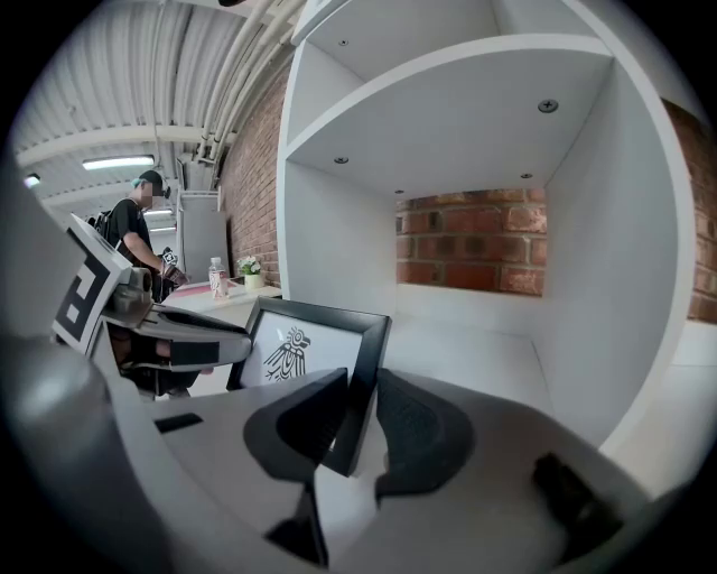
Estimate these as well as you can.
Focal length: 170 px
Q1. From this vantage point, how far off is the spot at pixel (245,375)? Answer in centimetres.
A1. 13.8

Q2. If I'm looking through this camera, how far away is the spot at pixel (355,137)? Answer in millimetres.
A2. 118

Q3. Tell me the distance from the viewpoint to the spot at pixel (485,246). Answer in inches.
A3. 11.6

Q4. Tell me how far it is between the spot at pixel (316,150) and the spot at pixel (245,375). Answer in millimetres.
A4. 230

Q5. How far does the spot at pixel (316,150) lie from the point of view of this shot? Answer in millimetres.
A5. 134

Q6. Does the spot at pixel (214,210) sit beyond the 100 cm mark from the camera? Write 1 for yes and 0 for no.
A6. 1

